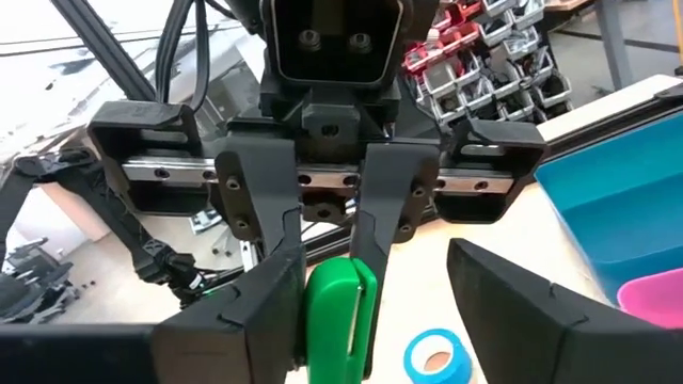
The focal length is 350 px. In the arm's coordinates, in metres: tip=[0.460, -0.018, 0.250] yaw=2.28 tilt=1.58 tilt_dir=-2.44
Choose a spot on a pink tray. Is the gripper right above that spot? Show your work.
Pink tray: pixel (651, 294)
Where the gripper would land: below the image
Error right in the image: about 0.141 m
Error up in the image: about 0.117 m
Image right, in the arm's axes = (cos(yaw), sin(yaw)) = (cos(2.28), sin(2.28)) = (-0.651, 0.759)
Image up, in the arm's axes = (-sin(yaw), cos(yaw)) = (-0.759, -0.651)
Move = error right * image right + error up * image up = 0.141 * (-0.651, 0.759) + 0.117 * (-0.759, -0.651) = (-0.181, 0.031) m
Goal = tip + move = (0.460, -0.018) + (-0.181, 0.031) = (0.279, 0.013) m
Distance to move = sqrt((-0.181)^2 + 0.031^2) = 0.184 m
Lined up (within 0.02 m)? 0.184 >= 0.02, so no
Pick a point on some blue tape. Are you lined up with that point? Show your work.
Blue tape: pixel (461, 358)
Where the gripper would land: below the image
Error right in the image: about -0.010 m
Error up in the image: about 0.153 m
Image right, in the arm's axes = (cos(yaw), sin(yaw)) = (cos(2.28), sin(2.28)) = (-0.651, 0.759)
Image up, in the arm's axes = (-sin(yaw), cos(yaw)) = (-0.759, -0.651)
Move = error right * image right + error up * image up = -0.010 * (-0.651, 0.759) + 0.153 * (-0.759, -0.651) = (-0.110, -0.107) m
Goal = tip + move = (0.460, -0.018) + (-0.110, -0.107) = (0.350, -0.125) m
Distance to move = sqrt((-0.110)^2 + (-0.107)^2) = 0.153 m
Lined up (within 0.02 m)? 0.153 >= 0.02, so no
